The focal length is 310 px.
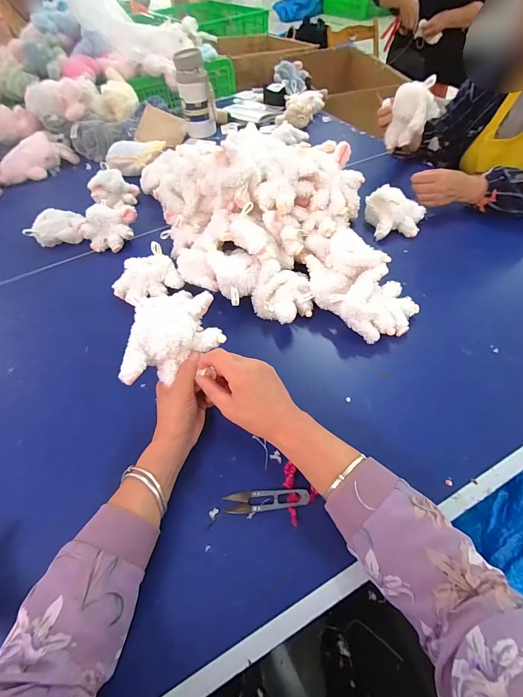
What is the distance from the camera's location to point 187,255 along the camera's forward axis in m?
0.571

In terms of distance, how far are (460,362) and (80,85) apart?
4.154 feet

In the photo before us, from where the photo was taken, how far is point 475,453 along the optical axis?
39.5 cm

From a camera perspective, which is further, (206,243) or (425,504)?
(206,243)

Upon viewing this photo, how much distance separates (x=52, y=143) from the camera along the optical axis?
90.1 cm

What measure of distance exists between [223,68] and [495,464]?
4.833 feet

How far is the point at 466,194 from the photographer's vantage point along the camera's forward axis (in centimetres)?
65.5

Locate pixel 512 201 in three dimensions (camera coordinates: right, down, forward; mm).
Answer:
(524, -306, 640)

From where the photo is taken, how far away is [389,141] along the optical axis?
0.716 metres

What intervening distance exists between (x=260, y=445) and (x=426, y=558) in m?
0.213

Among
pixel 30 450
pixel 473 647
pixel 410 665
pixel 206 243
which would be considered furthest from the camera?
pixel 206 243

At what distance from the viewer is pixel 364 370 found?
47.4cm

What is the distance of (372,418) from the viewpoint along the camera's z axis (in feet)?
1.417

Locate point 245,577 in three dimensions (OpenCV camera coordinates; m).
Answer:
(-0.018, 0.250, 0.335)

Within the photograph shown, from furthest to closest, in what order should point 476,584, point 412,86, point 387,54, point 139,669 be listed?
point 387,54
point 412,86
point 139,669
point 476,584

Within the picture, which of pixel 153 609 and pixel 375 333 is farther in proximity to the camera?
pixel 375 333

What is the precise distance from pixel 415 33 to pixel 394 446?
2.111m

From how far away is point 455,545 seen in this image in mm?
279

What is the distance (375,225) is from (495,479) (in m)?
0.514

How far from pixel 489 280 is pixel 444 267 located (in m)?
0.081

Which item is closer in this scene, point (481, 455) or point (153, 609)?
point (153, 609)

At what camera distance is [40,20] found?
103.4 cm

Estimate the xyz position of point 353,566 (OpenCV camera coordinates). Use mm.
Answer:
(99, 235, 330)
